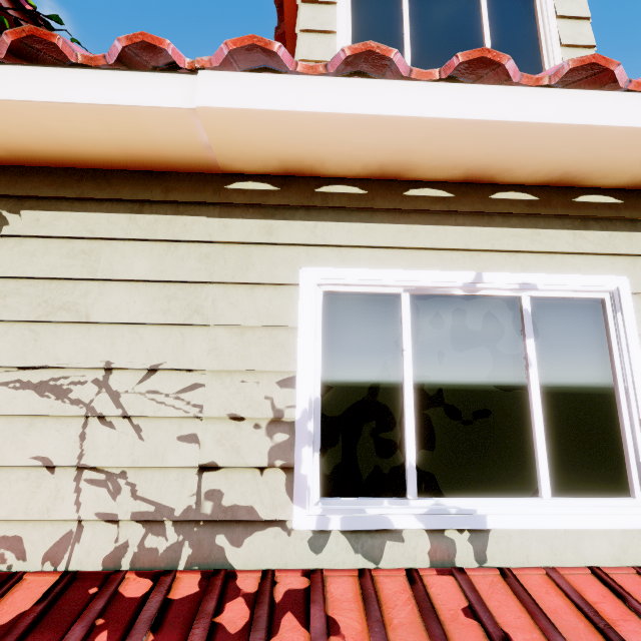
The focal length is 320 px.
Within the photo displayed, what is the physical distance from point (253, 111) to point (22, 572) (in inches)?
96.9

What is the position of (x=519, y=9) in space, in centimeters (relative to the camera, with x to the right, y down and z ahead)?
(148, -231, 238)

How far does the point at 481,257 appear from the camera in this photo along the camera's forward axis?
1.96 m

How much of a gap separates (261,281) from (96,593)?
5.41 feet

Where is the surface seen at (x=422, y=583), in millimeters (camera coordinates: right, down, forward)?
(482, 1246, 1519)

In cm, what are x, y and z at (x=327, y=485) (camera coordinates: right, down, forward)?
(4, 89, 173)

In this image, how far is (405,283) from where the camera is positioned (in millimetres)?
1908

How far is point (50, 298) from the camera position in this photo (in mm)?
1799

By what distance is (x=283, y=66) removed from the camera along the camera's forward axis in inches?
71.0

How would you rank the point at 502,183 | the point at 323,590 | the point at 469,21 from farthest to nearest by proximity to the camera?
the point at 469,21 > the point at 502,183 > the point at 323,590

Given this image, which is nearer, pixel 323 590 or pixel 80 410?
pixel 323 590

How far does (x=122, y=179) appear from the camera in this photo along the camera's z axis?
1950 millimetres

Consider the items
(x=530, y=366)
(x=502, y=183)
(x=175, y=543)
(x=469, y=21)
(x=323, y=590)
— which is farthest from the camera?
(x=469, y=21)

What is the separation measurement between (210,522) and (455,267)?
1945 mm

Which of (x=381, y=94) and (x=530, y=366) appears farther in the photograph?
(x=530, y=366)

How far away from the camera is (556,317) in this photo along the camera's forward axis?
6.43 ft

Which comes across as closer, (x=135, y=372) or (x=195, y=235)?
(x=135, y=372)

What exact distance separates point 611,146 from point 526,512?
6.58ft

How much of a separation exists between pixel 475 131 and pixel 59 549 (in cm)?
294

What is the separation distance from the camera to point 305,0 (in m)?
2.24

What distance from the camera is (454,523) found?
1665mm

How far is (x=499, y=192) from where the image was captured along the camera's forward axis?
2043mm

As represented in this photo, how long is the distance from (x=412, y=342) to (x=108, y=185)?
6.73 feet
